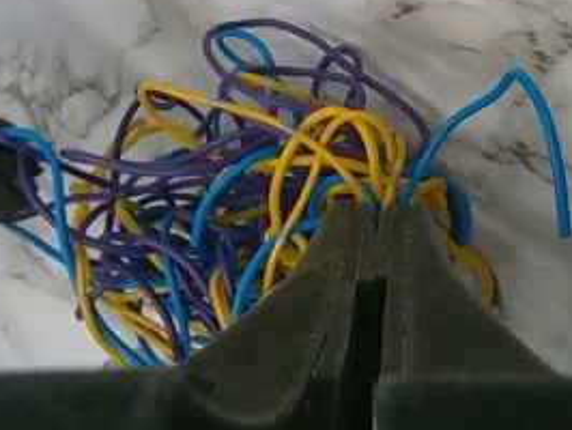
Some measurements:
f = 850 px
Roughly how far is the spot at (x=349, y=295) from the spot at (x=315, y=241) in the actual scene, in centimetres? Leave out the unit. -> 2.4
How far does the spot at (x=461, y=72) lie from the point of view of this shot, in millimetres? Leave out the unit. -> 173
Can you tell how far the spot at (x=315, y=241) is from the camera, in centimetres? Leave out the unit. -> 12.3
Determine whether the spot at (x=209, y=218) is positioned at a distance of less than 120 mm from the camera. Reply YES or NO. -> NO
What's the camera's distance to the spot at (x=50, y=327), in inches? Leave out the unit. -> 11.5
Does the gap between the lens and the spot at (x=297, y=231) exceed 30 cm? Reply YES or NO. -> NO
